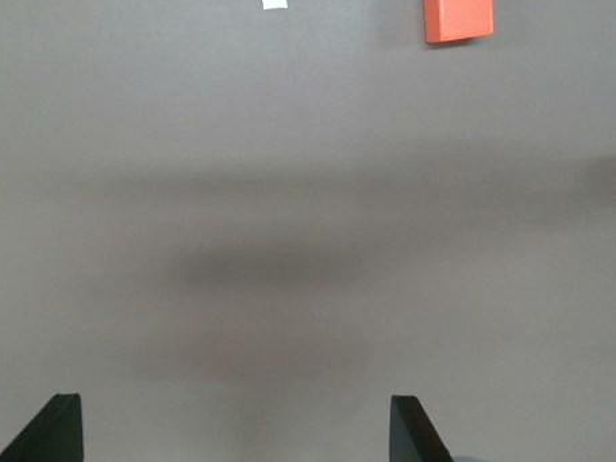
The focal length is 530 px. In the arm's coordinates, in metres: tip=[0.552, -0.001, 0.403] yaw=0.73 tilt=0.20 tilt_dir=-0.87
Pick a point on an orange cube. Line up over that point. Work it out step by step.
Orange cube: pixel (459, 8)
Where the gripper would land: (262, 158)
Gap right in the image: about 0.183 m
Gap up in the image: about 0.145 m
Image right, in the arm's axes = (cos(yaw), sin(yaw)) = (cos(0.73), sin(0.73)) = (0.745, 0.667)
Image up, in the arm's axes = (-sin(yaw), cos(yaw)) = (-0.667, 0.745)
Move = gap right * image right + gap up * image up = 0.183 * (0.745, 0.667) + 0.145 * (-0.667, 0.745) = (0.040, 0.230) m
Target = tip + move = (0.552, -0.001) + (0.040, 0.230) = (0.592, 0.229) m
Distance to move = sqrt(0.040^2 + 0.230^2) = 0.233 m
Lined up already (within 0.02 m)? 0.233 >= 0.02, so no
